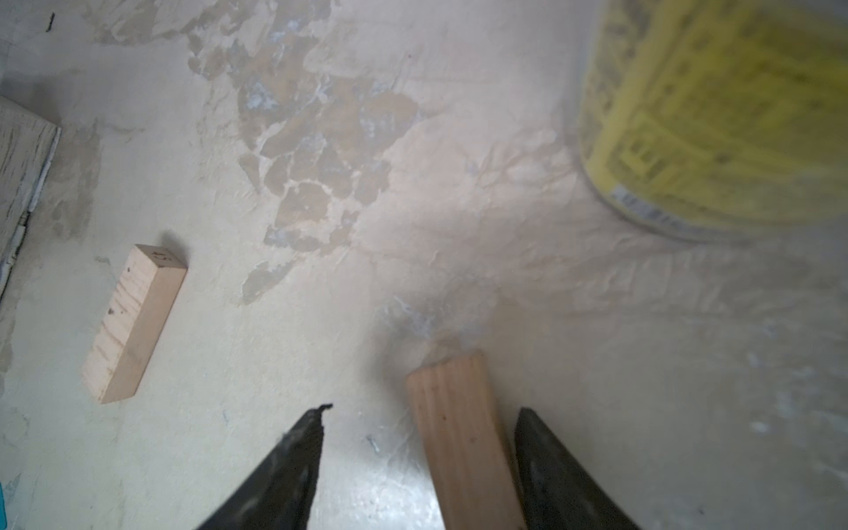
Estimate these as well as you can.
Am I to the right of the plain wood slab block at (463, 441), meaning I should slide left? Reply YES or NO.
NO
